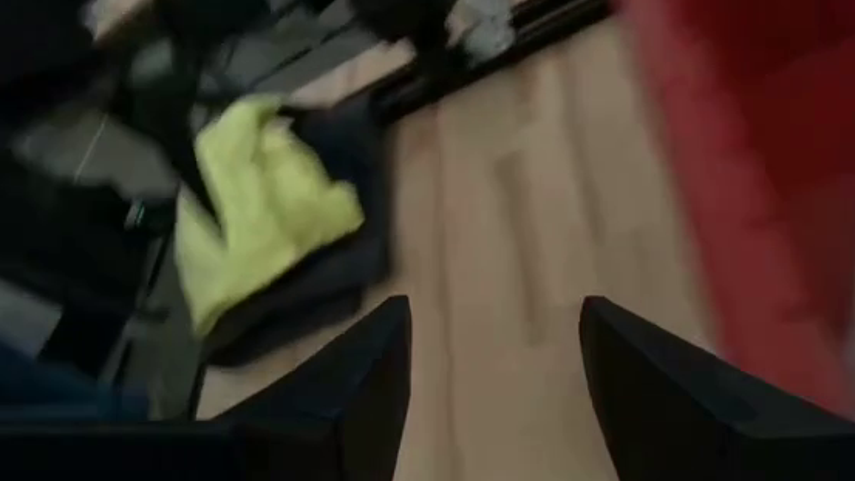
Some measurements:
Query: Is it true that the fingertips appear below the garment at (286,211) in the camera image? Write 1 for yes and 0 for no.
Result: 1
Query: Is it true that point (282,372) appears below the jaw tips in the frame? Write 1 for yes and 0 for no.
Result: 1
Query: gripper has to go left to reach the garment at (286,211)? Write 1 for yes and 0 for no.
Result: 1
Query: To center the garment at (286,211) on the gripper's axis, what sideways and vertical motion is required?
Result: left: 17.3 centimetres, down: 10.3 centimetres
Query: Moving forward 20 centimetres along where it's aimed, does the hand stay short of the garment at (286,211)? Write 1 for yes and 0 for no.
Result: 1
